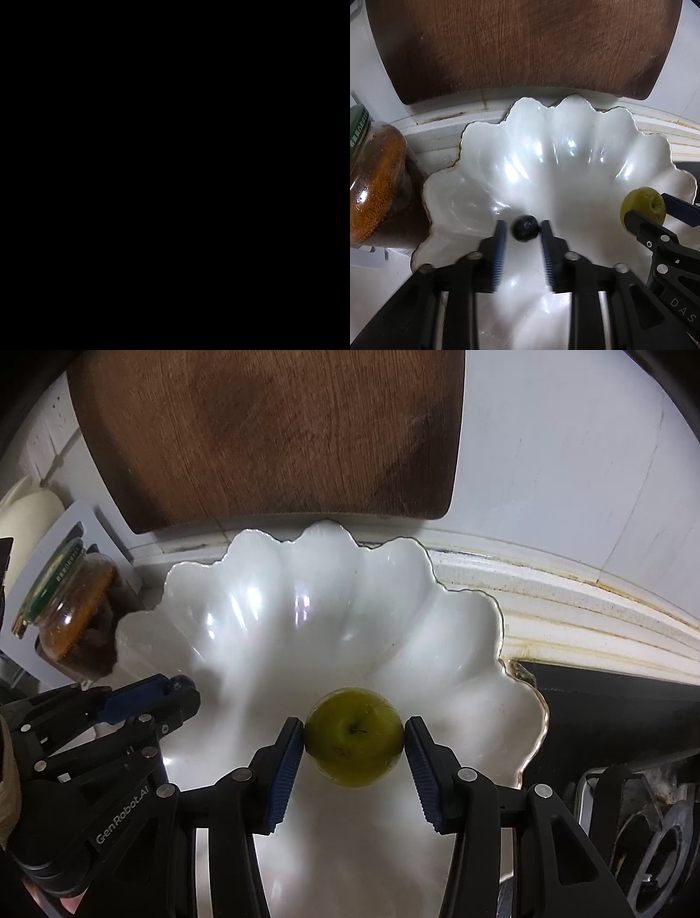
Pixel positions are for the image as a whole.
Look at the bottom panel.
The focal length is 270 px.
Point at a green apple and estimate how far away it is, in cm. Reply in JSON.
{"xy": [353, 737], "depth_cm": 10.7}
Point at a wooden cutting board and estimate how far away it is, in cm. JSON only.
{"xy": [272, 437], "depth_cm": 10.2}
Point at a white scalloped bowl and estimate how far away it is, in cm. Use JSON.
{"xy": [306, 603], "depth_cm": 20.2}
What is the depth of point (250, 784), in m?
0.071
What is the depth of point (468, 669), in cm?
14.4
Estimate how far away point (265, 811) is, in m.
0.065
